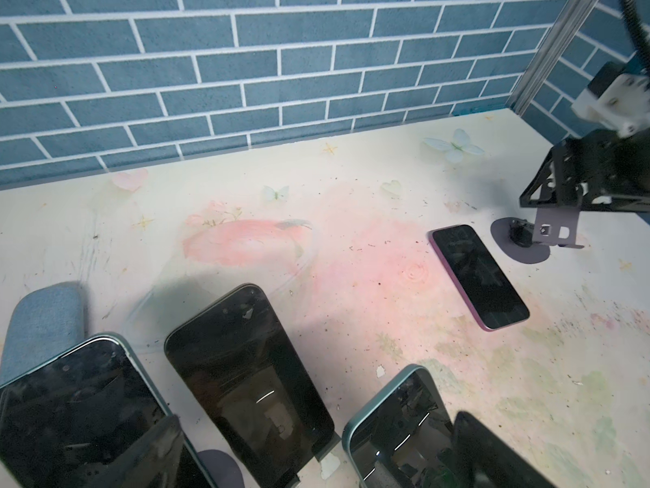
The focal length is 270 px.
(1) In the camera view, does sliding the propped phone at pixel (231, 354) toward the dusty phone at pixel (494, 302) mean moving it left or right? Answer in JSON.
Solution: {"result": "right"}
(2) Under the rule 'ignore the propped phone at pixel (231, 354) unless it is the nearer of it and the dusty phone at pixel (494, 302) to the lens', is the propped phone at pixel (231, 354) ignored? Answer in JSON.
Solution: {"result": "no"}
(3) Would a student be correct in claiming the camera is closer to the dusty phone at pixel (494, 302) than to the propped phone at pixel (231, 354)? Answer in JSON.
Solution: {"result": "no"}
(4) If the dusty phone at pixel (494, 302) drifted to the right in the image, would it gain clearance from the propped phone at pixel (231, 354)? Answer in JSON.
Solution: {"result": "yes"}
